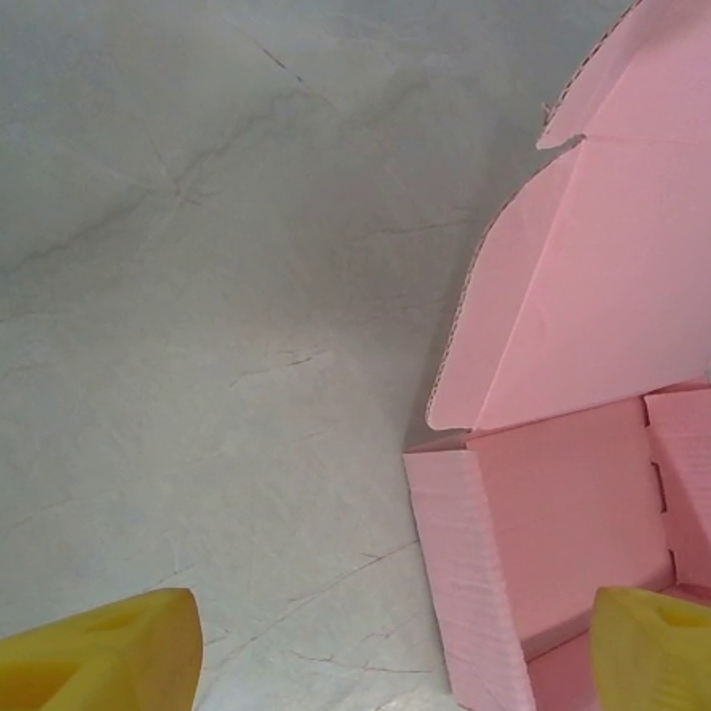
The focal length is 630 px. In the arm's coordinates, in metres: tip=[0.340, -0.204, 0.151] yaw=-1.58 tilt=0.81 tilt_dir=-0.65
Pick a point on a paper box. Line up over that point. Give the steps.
Paper box: pixel (683, 243)
Where the gripper would land: (178, 551)
Gap right in the image ≈ 0.140 m
Gap up in the image ≈ 0.101 m
Image right, in the arm's axes = (cos(yaw), sin(yaw)) = (cos(-1.58), sin(-1.58)) = (-0.009, -1.000)
Image up, in the arm's axes = (-sin(yaw), cos(yaw)) = (1.000, -0.009)
Move = gap right · image right + gap up · image up = 0.140 · (-0.009, -1.000) + 0.101 · (1.000, -0.009) = (0.100, -0.141) m
Target = tip + move = (0.340, -0.204) + (0.100, -0.141) = (0.440, -0.345) m
Distance to move = √(0.100² + (-0.141)²) = 0.173 m
Already lined up (within 0.02 m)? 0.173 ≥ 0.02, so no
